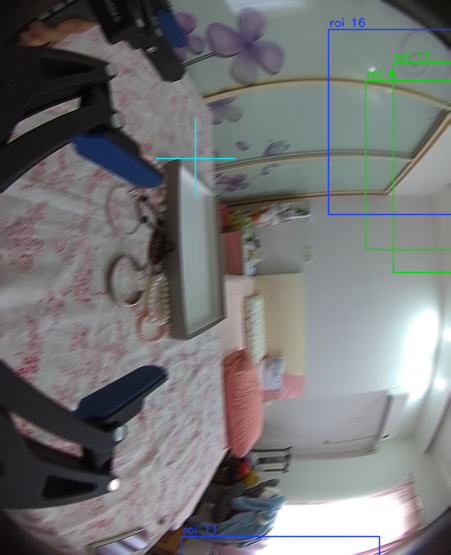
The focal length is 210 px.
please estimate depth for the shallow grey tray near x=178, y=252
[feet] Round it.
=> 1 foot
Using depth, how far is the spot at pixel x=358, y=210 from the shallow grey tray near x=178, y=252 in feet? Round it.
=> 8 feet
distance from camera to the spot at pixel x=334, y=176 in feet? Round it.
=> 6 feet
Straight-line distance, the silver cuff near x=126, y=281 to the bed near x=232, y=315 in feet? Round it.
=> 5 feet
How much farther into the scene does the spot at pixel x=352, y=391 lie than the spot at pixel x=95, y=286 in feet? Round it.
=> 6 feet
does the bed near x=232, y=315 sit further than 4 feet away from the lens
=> Yes
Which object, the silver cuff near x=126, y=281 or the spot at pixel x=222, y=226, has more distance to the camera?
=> The spot at pixel x=222, y=226
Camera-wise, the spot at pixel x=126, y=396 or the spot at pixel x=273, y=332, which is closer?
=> The spot at pixel x=126, y=396
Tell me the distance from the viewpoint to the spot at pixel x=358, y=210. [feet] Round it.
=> 7 feet
